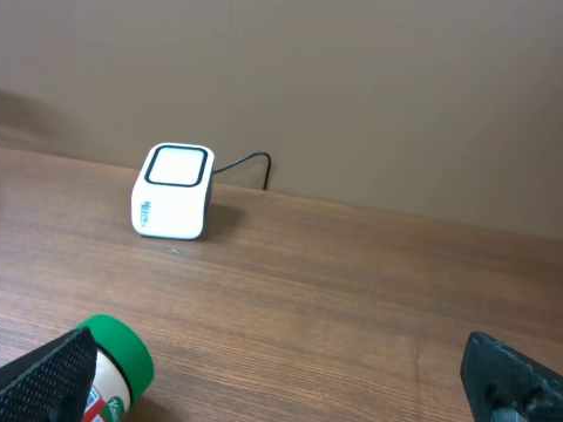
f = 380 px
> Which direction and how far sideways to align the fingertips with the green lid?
10.6 cm to the left
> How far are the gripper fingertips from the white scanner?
39.6 cm
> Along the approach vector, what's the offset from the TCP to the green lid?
11.7 cm
